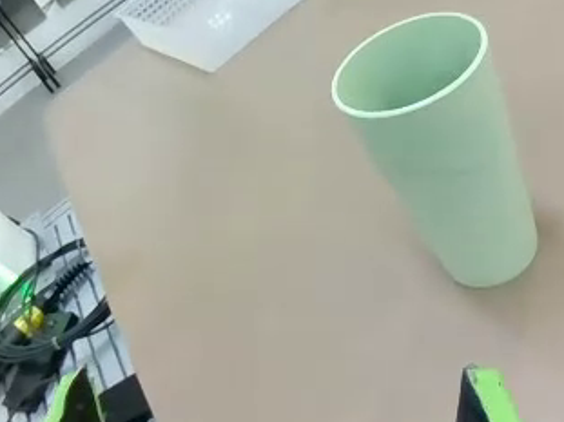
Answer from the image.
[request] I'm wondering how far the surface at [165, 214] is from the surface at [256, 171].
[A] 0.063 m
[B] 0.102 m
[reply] B
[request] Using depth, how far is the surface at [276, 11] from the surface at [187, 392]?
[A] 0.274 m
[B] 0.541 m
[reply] B
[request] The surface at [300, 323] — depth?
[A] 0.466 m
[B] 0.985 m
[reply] A
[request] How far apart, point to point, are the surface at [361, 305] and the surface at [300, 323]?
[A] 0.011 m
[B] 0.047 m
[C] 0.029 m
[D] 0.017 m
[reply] B
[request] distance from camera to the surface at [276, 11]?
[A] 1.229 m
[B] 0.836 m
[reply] B
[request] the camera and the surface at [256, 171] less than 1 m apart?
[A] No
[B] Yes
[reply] B
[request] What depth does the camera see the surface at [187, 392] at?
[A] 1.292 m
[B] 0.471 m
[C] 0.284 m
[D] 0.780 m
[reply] B
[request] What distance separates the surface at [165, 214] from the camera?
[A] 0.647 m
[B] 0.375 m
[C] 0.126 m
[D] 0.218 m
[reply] A
